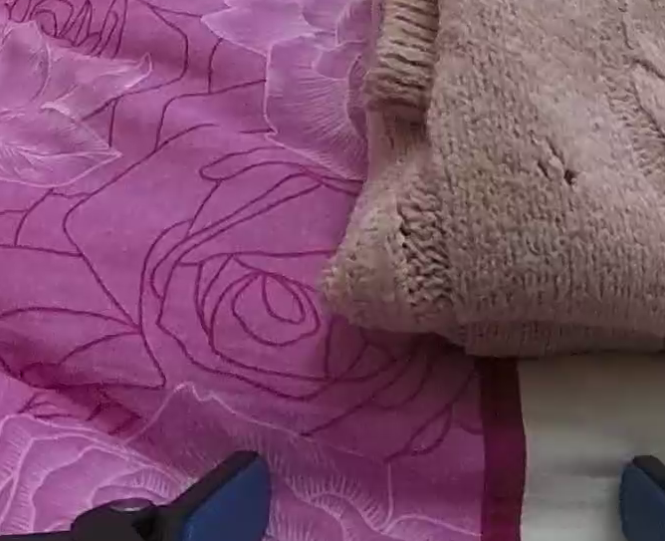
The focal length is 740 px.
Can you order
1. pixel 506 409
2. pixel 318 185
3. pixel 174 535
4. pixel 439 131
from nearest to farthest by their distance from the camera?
pixel 174 535 < pixel 439 131 < pixel 506 409 < pixel 318 185

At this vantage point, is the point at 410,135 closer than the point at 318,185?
Yes

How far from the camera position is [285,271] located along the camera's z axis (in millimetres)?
173

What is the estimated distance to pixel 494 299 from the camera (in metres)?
0.130

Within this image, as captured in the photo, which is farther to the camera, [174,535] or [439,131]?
[439,131]

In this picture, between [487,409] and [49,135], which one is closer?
[487,409]

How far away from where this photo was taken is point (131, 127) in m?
0.200

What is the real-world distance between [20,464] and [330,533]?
6.5 centimetres

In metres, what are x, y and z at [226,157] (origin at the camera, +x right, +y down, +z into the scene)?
(-0.028, -0.029, 0.192)

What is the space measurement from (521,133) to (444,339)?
52 millimetres

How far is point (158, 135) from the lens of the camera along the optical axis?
197 millimetres

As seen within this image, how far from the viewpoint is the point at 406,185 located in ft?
0.437

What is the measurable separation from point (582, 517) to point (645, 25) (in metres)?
0.111

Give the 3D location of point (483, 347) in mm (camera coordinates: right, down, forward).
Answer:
(31, 16, 152)

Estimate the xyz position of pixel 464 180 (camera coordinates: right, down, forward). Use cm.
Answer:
(2.3, -1.6, 12.7)

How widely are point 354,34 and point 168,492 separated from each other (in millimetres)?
141

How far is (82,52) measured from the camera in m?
0.224

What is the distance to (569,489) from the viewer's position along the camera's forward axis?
14.1 centimetres

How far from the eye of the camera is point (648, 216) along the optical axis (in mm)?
127

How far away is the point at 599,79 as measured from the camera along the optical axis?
0.145 metres

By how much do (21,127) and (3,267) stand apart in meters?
0.050

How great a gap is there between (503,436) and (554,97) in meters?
0.070

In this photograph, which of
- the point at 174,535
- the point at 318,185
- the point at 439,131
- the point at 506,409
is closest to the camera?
the point at 174,535
